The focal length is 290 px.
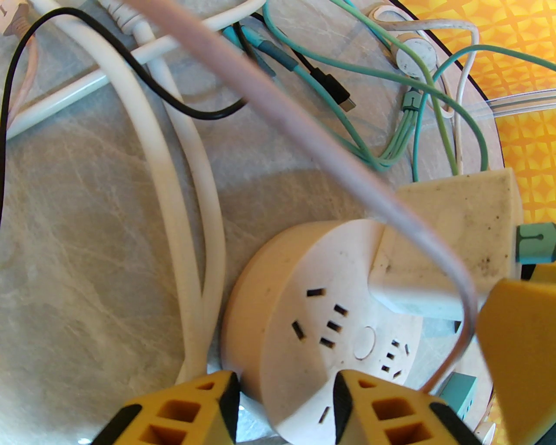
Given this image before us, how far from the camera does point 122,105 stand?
0.275 feet

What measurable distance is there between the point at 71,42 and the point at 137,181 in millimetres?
67

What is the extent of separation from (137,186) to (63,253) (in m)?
0.034

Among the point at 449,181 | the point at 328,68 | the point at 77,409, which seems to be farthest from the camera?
the point at 328,68

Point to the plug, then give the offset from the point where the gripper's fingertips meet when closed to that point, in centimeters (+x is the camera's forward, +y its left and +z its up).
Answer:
(451, 235), offset (-0.2, -6.6, 4.5)

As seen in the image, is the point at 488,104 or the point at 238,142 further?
the point at 488,104

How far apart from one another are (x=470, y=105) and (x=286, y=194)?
38.0 centimetres

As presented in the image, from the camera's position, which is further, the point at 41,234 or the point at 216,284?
the point at 216,284

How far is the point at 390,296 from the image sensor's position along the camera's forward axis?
0.104 m

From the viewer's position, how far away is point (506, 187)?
0.253ft

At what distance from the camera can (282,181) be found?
12.2cm

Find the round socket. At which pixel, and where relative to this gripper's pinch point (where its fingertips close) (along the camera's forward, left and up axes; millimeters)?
(304, 330), offset (0, -14, 14)

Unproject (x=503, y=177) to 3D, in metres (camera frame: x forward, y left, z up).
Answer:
(0.080, -0.082, 0.020)

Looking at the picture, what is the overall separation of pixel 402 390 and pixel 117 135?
0.394 feet

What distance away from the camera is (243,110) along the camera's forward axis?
112 millimetres

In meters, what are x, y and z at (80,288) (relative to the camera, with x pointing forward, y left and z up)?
(0.075, 0.063, -0.018)

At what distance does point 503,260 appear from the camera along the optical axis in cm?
6.9

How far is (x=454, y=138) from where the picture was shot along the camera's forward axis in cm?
25.3

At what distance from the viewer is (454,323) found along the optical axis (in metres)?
0.236
